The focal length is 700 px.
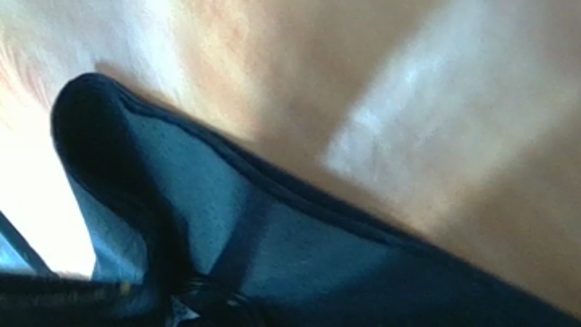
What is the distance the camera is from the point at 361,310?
0.299 feet

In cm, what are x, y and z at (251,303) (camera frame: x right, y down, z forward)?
(-0.7, 2.4, 11.9)

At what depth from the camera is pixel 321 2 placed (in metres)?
0.06

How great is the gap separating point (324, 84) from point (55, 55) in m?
0.07

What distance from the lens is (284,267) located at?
3.99 inches

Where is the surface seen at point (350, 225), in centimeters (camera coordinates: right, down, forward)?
(0.7, 0.7, 8.2)

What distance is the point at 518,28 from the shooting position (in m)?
0.05

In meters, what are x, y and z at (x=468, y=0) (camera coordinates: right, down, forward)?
(0.012, -0.011, 0.053)

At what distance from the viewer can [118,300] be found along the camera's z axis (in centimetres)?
12.1

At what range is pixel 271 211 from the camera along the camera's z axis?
0.09 meters

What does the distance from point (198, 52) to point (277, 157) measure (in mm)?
16

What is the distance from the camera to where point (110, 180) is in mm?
126

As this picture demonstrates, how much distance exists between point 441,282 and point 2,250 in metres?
0.33

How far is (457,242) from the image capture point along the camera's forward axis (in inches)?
2.75

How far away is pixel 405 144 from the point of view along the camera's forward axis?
67mm
